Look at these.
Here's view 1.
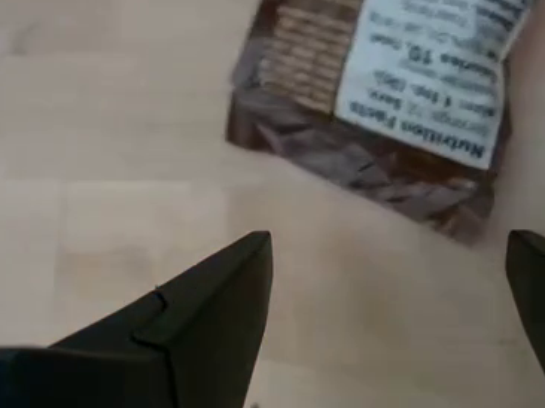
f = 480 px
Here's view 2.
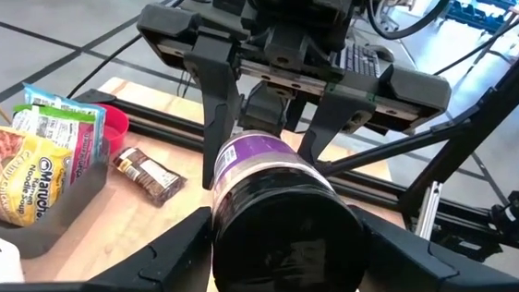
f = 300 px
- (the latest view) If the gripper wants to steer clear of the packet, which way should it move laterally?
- Right.
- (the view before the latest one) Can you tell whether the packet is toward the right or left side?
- Right.
